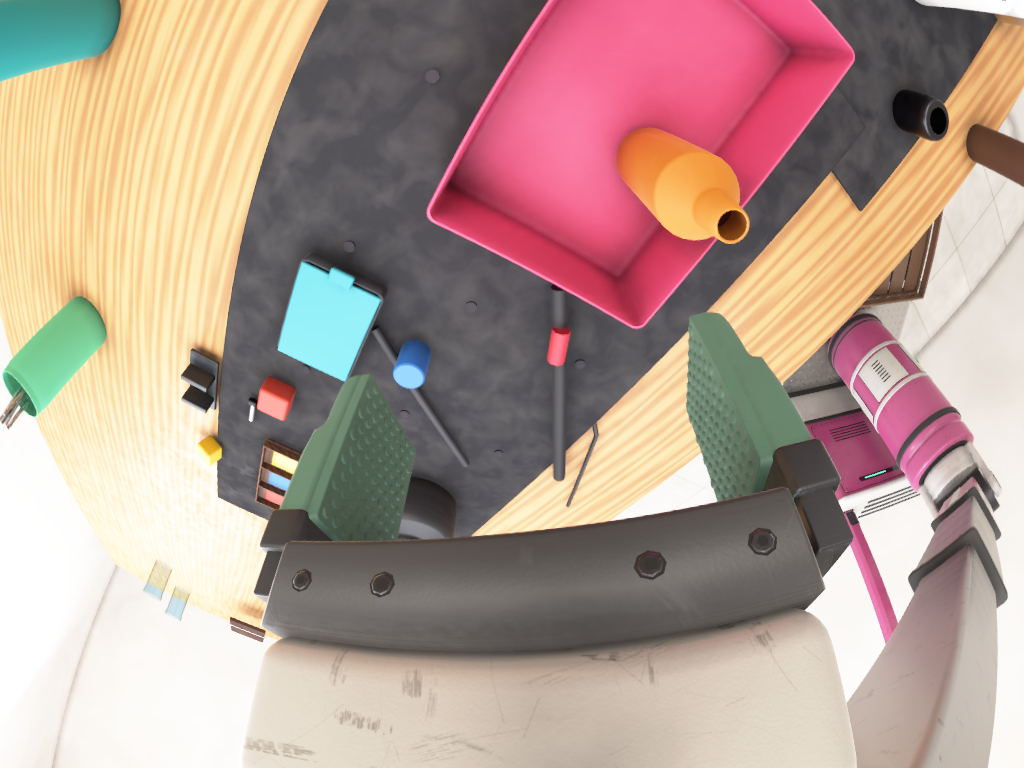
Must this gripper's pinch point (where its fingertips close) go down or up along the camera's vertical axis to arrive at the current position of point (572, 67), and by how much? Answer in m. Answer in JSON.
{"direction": "up", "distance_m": 0.296}

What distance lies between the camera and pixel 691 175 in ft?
0.81

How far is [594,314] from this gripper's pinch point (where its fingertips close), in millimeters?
394

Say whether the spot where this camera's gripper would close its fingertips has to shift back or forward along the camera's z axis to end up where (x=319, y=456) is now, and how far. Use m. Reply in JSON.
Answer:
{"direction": "back", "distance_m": 0.029}

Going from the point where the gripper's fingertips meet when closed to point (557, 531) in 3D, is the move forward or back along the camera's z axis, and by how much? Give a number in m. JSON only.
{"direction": "back", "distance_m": 0.066}

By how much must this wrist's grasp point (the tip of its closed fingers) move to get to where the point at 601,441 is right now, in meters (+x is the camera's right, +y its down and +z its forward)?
(0.134, 0.088, 0.532)

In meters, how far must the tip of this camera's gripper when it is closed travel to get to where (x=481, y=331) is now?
0.40

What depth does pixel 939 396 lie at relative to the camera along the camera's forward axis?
2.299 feet

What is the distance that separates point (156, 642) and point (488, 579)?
333.2cm

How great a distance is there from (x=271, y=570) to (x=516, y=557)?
0.190 feet

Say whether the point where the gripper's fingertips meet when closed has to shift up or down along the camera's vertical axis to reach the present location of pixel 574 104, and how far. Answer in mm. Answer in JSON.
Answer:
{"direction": "up", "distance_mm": 268}

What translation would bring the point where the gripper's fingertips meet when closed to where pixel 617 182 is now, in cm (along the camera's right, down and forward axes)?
(10.0, -20.8, 26.5)

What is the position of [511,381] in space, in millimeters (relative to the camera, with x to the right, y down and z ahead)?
(-1, -3, 576)

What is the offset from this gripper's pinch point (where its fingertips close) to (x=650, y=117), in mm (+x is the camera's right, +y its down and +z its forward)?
(128, -262, 217)

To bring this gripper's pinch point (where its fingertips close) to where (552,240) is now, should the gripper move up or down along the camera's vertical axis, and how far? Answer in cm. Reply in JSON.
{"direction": "up", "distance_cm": 15.5}

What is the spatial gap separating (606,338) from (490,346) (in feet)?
0.48

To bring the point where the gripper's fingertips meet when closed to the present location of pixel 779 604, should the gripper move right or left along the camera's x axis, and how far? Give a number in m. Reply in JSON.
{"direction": "right", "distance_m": 0.030}

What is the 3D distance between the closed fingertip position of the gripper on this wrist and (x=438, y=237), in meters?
0.36

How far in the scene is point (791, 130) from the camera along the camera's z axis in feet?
0.86

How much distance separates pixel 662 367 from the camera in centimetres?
56.5
